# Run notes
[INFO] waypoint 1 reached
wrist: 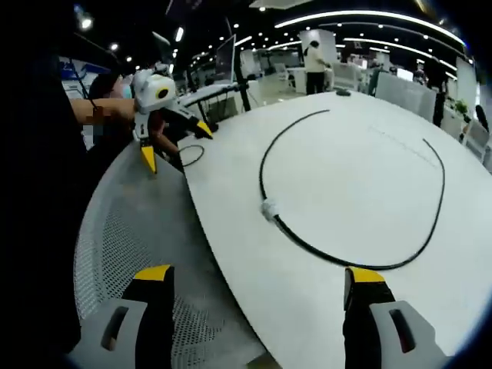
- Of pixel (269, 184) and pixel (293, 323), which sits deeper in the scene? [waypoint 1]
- Pixel (269, 184)
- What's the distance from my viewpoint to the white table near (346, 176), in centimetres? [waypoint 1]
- 28.1 cm
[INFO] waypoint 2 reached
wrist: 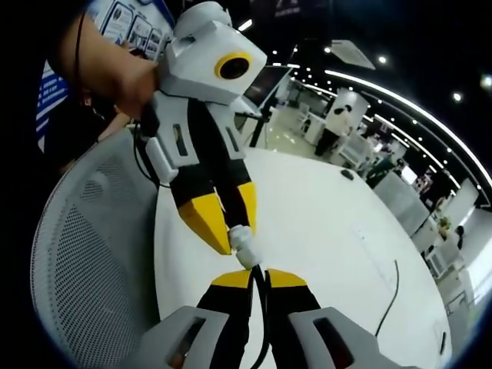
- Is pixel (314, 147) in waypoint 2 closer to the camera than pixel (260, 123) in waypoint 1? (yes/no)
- No
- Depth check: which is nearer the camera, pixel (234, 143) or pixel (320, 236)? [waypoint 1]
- Pixel (320, 236)
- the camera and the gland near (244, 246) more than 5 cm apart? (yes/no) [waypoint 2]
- Yes
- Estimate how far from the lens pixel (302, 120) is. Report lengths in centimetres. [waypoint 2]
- 416.2 cm
